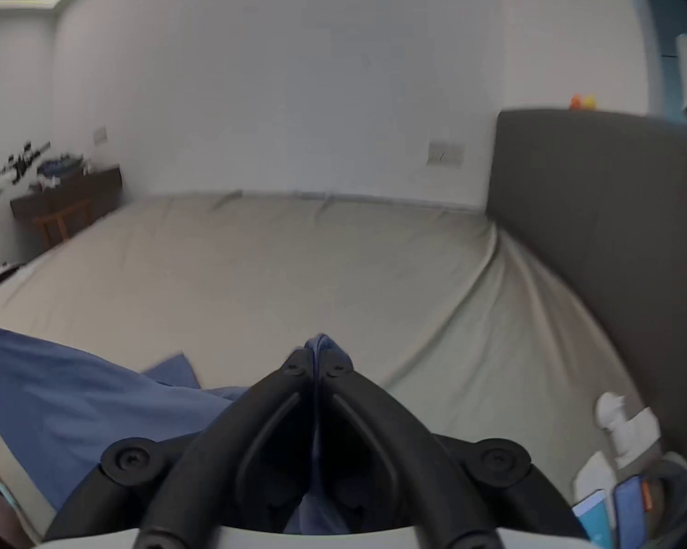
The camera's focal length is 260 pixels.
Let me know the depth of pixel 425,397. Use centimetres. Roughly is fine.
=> 38
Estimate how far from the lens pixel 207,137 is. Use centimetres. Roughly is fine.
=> 113
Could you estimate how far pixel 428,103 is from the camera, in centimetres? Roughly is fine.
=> 98
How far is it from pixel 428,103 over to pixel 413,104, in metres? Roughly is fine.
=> 0.07
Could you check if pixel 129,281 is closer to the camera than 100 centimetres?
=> yep
